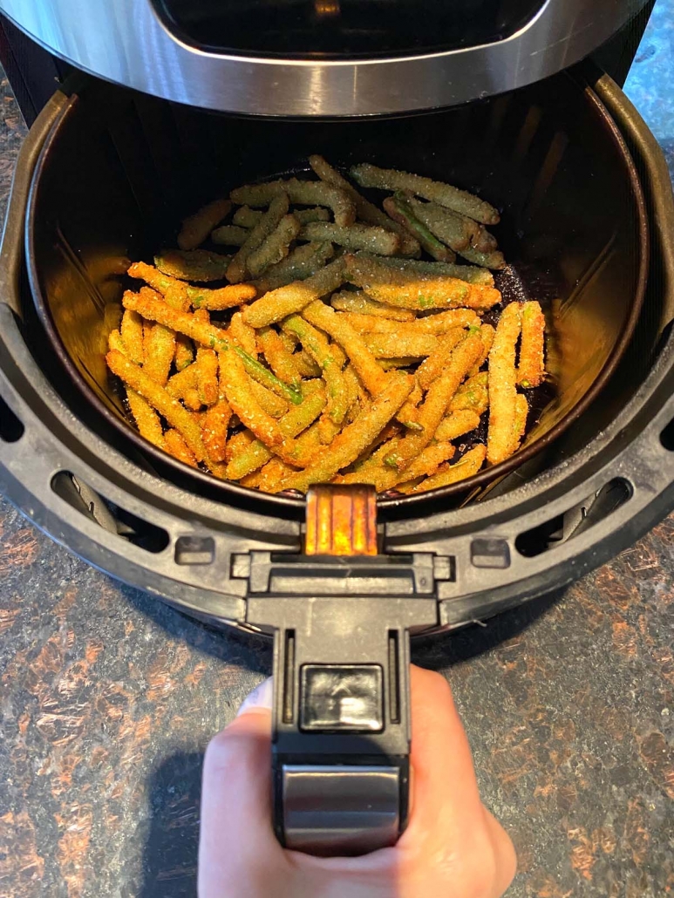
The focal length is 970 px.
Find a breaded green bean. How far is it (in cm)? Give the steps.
Location: (206, 339)
Endpoints: (125, 293), (301, 397)
Size in pixels = √((301 - 125)² + (397 - 293)²) = 204 px
Physical size ≈ 7.9 cm
Depth = focal length · physical size / size in pixels = 970 · 7.9 / 204 = 37.6 cm
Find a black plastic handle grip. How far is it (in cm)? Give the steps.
Location: (340, 717)
Endpoints: (337, 852), (345, 559)
Size in pixels = √((345 - 337)² + (852 - 559)²) = 293 px
Physical size ≈ 7.2 cm
Depth = focal length · physical size / size in pixels = 970 · 7.2 / 293 = 23.8 cm
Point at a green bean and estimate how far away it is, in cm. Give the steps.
Location: (426, 190)
Endpoints: (352, 167), (498, 214)
Size in pixels = √((498 - 352)² + (214 - 167)²) = 153 px
Physical size ≈ 6.4 cm
Depth = focal length · physical size / size in pixels = 970 · 6.4 / 153 = 40.6 cm
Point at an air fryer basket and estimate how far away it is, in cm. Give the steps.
Location: (472, 147)
Endpoints: (31, 210), (643, 233)
Size in pixels = √((643 - 31)² + (233 - 210)²) = 612 px
Physical size ≈ 23.3 cm
Depth = focal length · physical size / size in pixels = 970 · 23.3 / 612 = 36.9 cm
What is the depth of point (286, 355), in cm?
38.2
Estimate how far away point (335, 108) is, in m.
0.272
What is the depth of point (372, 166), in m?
0.411
